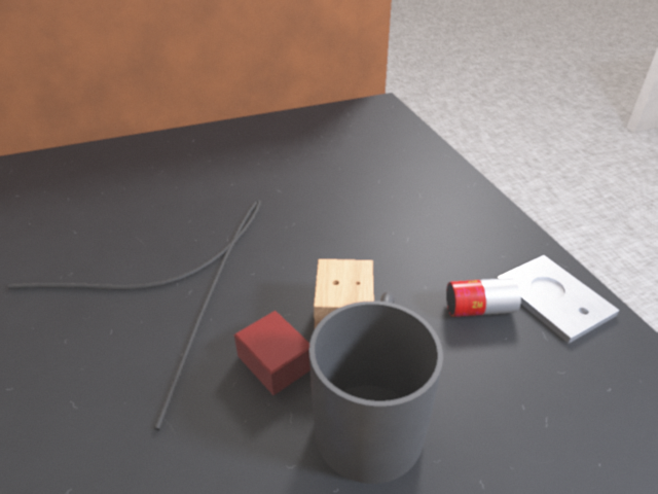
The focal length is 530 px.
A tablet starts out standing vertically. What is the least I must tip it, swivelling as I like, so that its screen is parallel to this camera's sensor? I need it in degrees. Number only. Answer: 40
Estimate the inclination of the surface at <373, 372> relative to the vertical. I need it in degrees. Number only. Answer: 2
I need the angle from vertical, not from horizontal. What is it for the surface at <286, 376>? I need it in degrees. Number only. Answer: 0
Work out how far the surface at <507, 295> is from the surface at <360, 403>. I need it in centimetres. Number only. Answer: 22.8
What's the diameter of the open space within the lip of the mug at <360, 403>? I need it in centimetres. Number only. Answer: 8.1
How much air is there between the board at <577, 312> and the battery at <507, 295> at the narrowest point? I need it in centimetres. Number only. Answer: 0.7
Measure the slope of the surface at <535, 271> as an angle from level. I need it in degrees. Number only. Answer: 1
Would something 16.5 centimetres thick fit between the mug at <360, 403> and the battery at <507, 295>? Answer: no
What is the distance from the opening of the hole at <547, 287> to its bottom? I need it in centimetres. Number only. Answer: 0.4
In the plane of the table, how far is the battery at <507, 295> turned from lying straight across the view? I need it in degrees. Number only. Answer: 5
